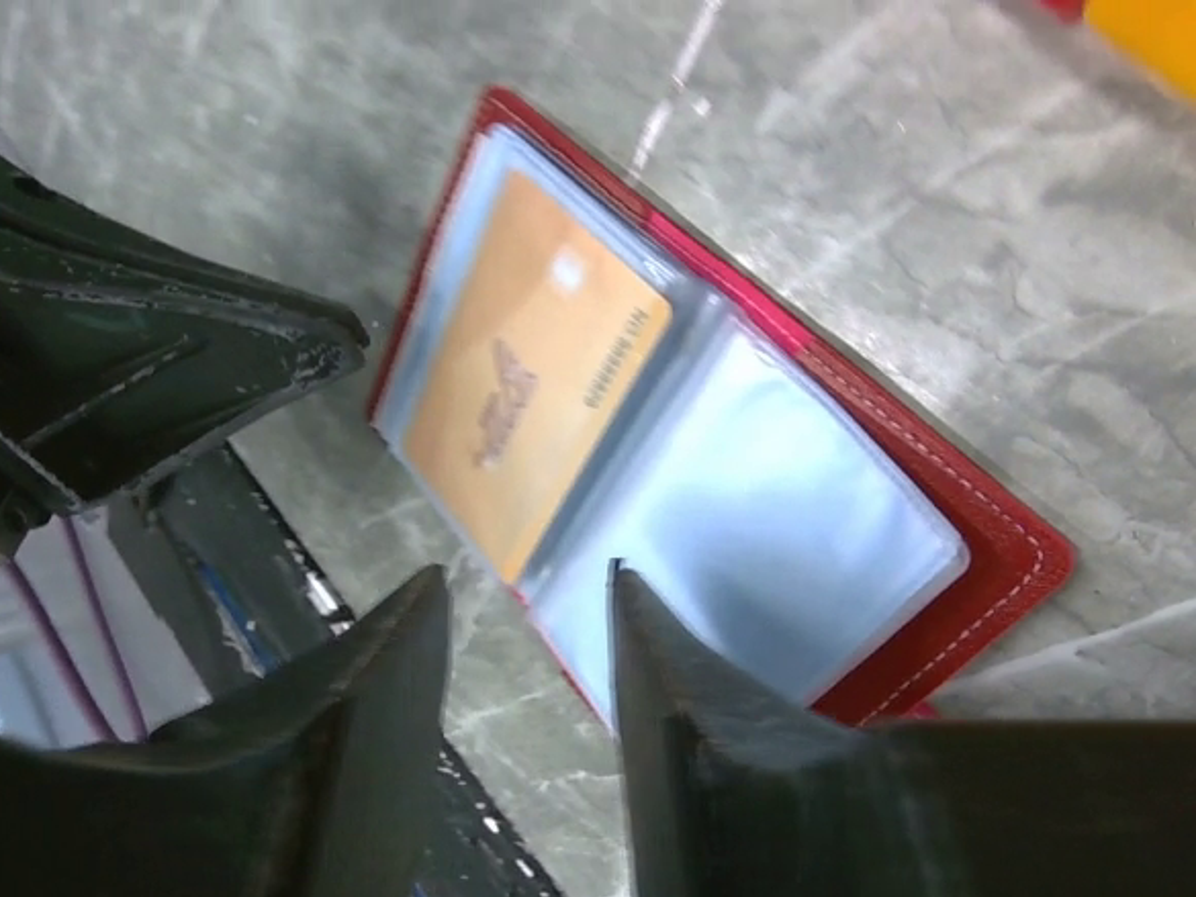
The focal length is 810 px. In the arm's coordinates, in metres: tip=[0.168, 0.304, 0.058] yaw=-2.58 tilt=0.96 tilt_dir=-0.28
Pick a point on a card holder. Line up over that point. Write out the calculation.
Card holder: pixel (980, 526)
Where the gripper would land: (639, 547)
Error right in the picture ≈ 0.063 m
Error up in the picture ≈ 0.014 m
Picture right, in the arm's axes = (cos(yaw), sin(yaw)) = (cos(-2.58), sin(-2.58)) = (-0.846, -0.533)
Picture up, in the arm's axes = (-sin(yaw), cos(yaw)) = (0.533, -0.846)
Move = error right × picture right + error up × picture up = 0.063 × (-0.846, -0.533) + 0.014 × (0.533, -0.846) = (-0.046, -0.045) m
Goal = tip + move = (0.168, 0.304) + (-0.046, -0.045) = (0.122, 0.259) m
Distance to move = √((-0.046)² + (-0.045)²) = 0.064 m
Lined up before moving (within 0.02 m)? 0.064 ≥ 0.02, so no
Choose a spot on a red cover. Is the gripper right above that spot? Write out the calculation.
Red cover: pixel (1021, 560)
Where the gripper would land: (639, 547)
Error right in the picture ≈ 0.070 m
Error up in the picture ≈ 0.009 m
Picture right, in the arm's axes = (cos(yaw), sin(yaw)) = (cos(-2.58), sin(-2.58)) = (-0.846, -0.533)
Picture up, in the arm's axes = (-sin(yaw), cos(yaw)) = (0.533, -0.846)
Move = error right × picture right + error up × picture up = 0.070 × (-0.846, -0.533) + 0.009 × (0.533, -0.846) = (-0.054, -0.045) m
Goal = tip + move = (0.168, 0.304) + (-0.054, -0.045) = (0.114, 0.259) m
Distance to move = √((-0.054)² + (-0.045)²) = 0.070 m
Lined up (within 0.02 m)? 0.070 ≥ 0.02, so no
